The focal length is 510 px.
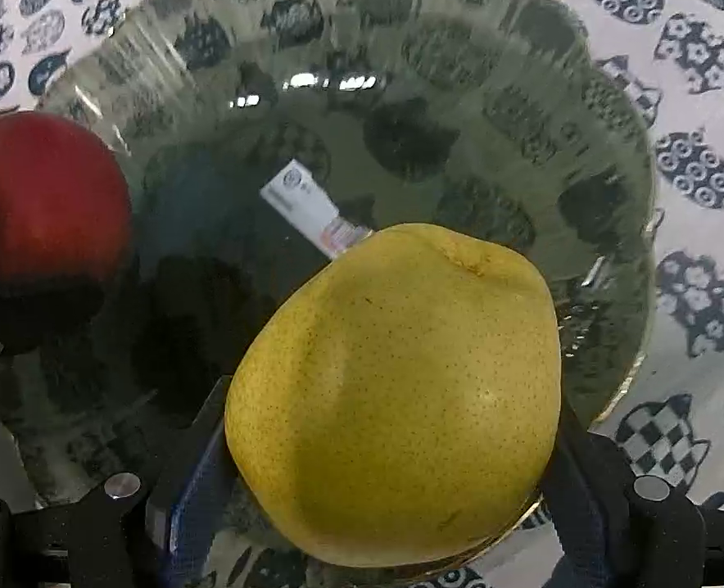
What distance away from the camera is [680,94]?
174mm

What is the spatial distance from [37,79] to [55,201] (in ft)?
0.656

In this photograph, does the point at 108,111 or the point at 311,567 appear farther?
the point at 108,111

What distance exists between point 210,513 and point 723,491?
16.7cm

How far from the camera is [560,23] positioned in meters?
0.148

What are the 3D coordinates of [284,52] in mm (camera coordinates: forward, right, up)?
(226, -39, 117)

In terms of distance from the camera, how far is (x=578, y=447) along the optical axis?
0.269ft

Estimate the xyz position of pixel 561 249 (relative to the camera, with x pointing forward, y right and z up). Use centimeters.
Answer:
(17.3, 7.2, 1.6)

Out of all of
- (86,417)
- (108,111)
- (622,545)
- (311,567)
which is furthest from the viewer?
(108,111)

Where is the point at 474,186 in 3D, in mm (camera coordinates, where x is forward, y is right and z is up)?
(191, 44, 42)

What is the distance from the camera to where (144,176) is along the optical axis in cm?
21.6

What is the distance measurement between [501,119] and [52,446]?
0.765 ft

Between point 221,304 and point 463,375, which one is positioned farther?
point 221,304

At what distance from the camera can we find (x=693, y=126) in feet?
0.560

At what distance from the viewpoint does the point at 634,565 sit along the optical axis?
0.193ft

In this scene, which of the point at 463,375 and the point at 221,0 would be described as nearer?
the point at 463,375

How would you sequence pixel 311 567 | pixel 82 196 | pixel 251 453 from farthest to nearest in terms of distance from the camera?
pixel 311 567, pixel 82 196, pixel 251 453

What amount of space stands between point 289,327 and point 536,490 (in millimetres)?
57

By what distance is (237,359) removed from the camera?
0.189 m

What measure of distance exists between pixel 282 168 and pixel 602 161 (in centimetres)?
13.2

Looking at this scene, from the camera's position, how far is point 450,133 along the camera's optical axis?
0.657 feet

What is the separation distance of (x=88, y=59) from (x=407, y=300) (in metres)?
0.202

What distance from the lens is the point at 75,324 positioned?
5.16 inches
